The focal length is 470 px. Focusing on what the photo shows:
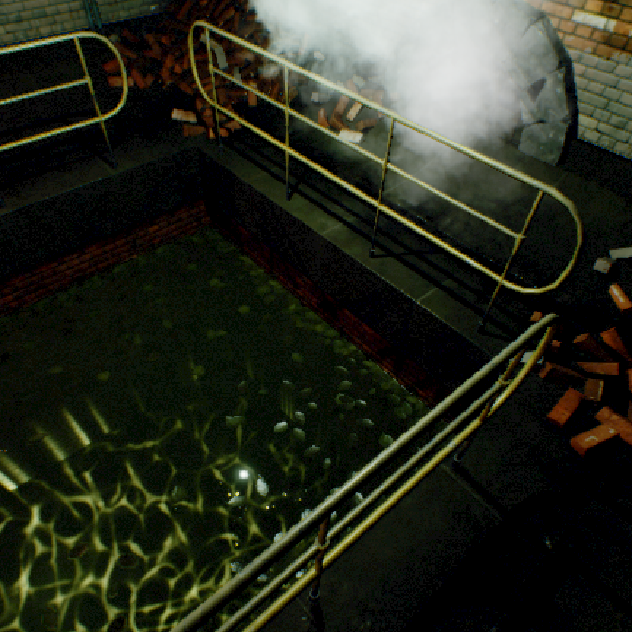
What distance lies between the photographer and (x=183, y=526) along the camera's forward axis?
7.47 m

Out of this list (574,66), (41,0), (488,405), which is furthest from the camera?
(41,0)

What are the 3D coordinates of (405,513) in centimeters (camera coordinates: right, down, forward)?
(55, 124, 281)

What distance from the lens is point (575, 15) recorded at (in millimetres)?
4449

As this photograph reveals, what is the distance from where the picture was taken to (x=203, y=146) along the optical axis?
5950 mm

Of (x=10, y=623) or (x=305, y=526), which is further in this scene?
(x=10, y=623)

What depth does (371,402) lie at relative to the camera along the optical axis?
5.68 metres

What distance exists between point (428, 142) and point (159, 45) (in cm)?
424

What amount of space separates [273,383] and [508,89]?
17.1 feet

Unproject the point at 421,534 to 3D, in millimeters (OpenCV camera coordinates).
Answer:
(634, 1336, 2717)

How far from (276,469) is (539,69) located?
653 cm

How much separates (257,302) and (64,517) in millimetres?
4701

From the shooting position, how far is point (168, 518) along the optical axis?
7.51 meters

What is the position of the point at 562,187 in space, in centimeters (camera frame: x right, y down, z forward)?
(241, -122, 481)

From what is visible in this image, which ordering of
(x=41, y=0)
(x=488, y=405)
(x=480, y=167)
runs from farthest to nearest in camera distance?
(x=41, y=0)
(x=480, y=167)
(x=488, y=405)

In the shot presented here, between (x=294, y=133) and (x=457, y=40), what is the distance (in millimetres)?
2008

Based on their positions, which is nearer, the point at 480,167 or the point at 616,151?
the point at 616,151

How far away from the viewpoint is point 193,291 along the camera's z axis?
737 cm

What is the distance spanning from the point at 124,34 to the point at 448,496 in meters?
7.27

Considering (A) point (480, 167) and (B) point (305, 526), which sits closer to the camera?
(B) point (305, 526)

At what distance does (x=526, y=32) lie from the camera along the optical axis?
15.2ft

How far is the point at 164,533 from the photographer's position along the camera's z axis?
290 inches

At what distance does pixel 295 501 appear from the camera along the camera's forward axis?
24.7 feet
